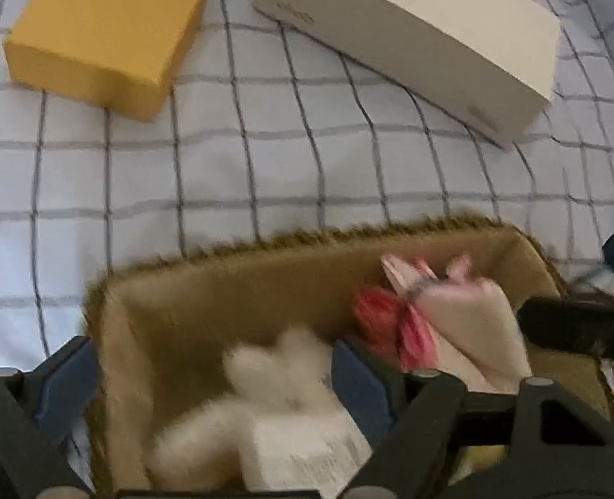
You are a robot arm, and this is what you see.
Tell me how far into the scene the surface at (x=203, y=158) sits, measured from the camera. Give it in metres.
0.243 metres
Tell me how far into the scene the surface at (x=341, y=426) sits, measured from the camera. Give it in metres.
0.196 metres
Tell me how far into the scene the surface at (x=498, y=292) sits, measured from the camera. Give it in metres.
0.205 metres
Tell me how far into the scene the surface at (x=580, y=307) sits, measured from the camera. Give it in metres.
0.146 metres
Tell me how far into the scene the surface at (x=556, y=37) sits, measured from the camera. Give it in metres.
0.283 metres
